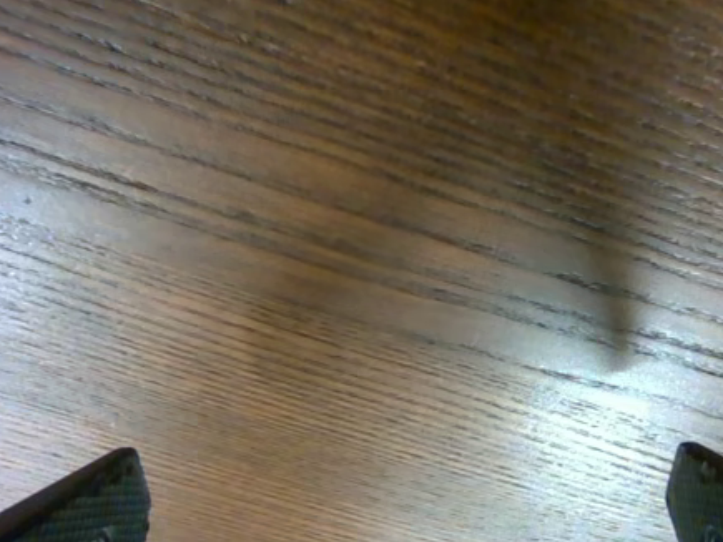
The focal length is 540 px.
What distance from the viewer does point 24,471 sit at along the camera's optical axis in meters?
0.136

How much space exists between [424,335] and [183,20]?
65mm

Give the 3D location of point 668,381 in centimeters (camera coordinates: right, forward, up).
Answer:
(6.1, 10.1, -2.2)

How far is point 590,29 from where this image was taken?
7.3 cm

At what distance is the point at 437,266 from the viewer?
9.5cm

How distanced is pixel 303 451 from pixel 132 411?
0.038 meters

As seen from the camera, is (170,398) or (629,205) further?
(170,398)

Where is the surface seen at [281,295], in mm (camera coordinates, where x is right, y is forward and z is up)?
(-14, 102, -5)

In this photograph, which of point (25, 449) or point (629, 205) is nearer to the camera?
point (629, 205)

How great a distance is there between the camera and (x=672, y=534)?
123mm

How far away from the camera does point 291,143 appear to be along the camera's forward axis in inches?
3.44

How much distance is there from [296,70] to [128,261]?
0.156 feet

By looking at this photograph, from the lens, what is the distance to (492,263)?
0.093 m

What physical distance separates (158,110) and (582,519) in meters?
0.125

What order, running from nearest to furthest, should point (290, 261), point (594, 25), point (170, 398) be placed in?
point (594, 25) → point (290, 261) → point (170, 398)

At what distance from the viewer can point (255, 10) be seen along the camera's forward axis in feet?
0.258

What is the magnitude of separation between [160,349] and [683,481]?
0.100m

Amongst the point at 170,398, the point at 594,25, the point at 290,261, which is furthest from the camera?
the point at 170,398

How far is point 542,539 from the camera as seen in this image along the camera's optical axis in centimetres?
12.9

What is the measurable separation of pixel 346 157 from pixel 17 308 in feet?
0.240

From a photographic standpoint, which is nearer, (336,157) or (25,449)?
(336,157)

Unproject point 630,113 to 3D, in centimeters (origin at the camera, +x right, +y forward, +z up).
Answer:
(4.1, 7.8, 2.4)

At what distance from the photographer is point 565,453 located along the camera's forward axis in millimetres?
113
